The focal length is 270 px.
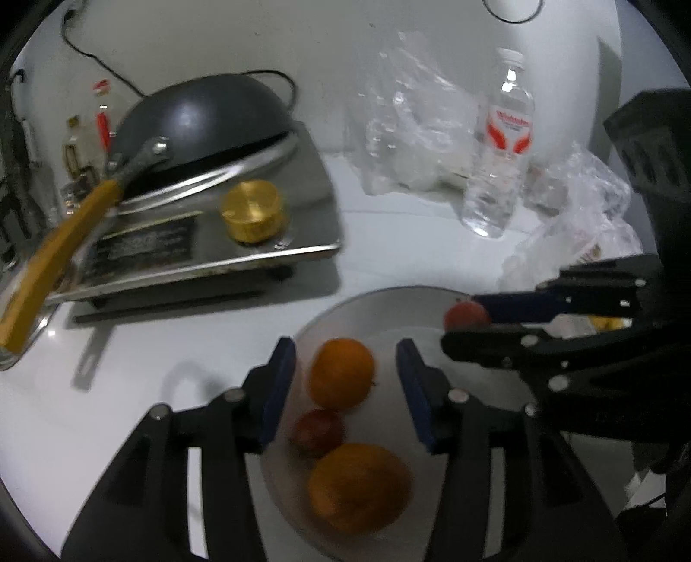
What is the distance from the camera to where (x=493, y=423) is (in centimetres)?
6.3

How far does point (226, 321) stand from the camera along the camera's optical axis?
0.198m

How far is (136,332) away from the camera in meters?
0.184

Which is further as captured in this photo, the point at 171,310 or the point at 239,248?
the point at 171,310

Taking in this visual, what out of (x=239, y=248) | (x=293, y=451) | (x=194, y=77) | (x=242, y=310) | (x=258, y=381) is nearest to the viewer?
(x=258, y=381)

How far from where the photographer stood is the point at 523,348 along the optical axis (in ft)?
0.274

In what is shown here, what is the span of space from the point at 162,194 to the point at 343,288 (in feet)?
0.605

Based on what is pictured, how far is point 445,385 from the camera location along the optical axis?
8.2cm

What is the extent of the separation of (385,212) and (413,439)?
10.36 inches

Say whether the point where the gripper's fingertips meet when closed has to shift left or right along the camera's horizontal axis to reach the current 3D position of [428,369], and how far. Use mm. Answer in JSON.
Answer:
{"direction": "right", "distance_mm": 32}

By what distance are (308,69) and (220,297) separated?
18.63 inches

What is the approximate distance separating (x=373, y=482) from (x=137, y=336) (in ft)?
0.732

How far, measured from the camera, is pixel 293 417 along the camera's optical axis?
12.1 cm

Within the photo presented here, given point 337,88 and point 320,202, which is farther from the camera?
point 337,88

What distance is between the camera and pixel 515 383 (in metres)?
0.138

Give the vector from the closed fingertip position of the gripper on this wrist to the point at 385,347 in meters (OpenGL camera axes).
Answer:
(0.027, -0.010, -0.037)

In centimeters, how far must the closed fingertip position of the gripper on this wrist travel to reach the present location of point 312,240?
7.1

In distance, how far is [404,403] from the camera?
0.142 m

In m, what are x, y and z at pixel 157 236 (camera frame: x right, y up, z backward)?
(-0.140, 0.032, -0.161)

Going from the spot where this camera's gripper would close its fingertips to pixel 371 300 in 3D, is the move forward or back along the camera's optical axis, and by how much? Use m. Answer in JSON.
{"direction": "forward", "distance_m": 0.043}

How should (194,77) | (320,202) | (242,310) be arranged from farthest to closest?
(194,77) > (242,310) > (320,202)

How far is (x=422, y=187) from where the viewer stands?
1.196 ft

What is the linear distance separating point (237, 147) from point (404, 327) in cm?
24.5

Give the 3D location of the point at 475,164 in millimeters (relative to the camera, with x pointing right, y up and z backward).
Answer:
(146, 126, -248)

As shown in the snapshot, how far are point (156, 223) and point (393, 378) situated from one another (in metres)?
0.210

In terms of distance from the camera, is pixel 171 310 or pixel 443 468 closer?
pixel 443 468

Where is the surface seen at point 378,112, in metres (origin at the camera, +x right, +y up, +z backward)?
(0.045, 0.217, -0.295)
